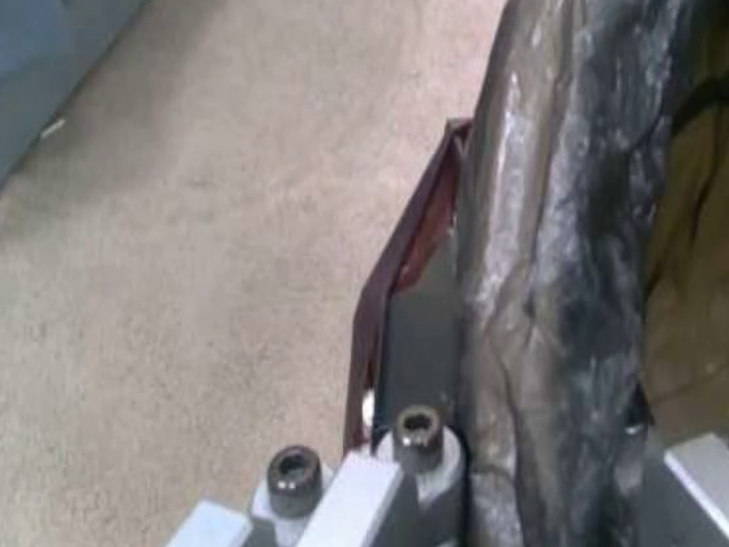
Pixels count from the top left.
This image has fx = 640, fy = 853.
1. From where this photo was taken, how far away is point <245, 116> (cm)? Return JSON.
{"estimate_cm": 61.1}
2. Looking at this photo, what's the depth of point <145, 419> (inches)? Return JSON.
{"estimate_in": 18.3}
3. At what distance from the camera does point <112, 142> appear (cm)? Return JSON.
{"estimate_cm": 58.3}
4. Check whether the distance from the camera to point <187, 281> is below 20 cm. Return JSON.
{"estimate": false}
